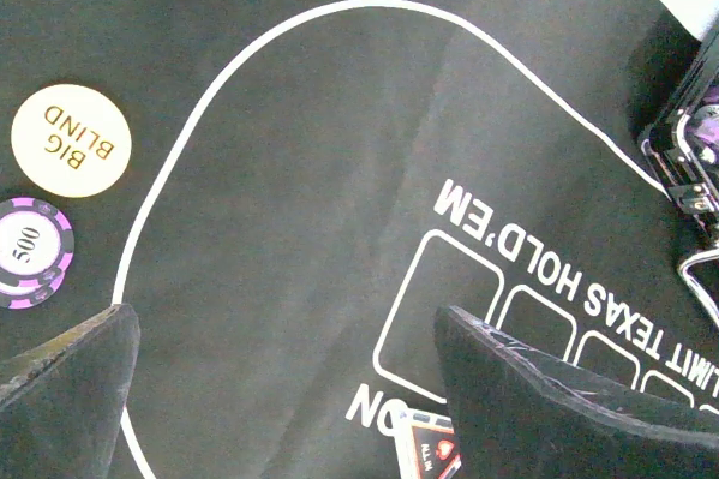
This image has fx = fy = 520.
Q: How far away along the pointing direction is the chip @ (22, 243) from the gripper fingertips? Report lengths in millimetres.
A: Roughly 67 mm.
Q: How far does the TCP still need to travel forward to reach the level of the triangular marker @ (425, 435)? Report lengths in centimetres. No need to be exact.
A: 3 cm more.
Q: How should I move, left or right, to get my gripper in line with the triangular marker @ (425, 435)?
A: Right, as far as I can tell.
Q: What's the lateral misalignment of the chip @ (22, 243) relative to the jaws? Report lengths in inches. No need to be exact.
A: Roughly 5 in to the left.
